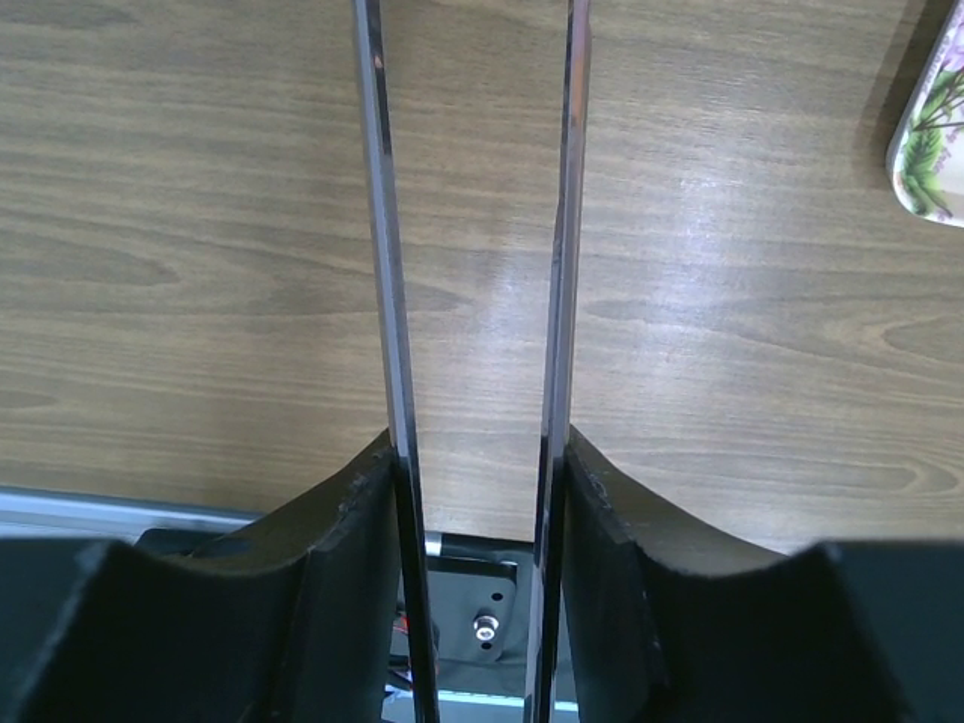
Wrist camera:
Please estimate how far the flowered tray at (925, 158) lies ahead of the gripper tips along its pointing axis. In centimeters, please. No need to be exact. That'd be 12 centimeters.
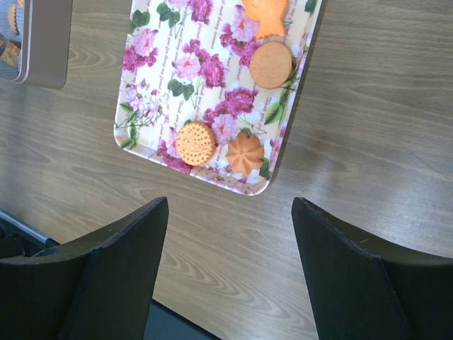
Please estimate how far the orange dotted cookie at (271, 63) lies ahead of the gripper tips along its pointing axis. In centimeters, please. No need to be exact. That'd be 16 centimeters.
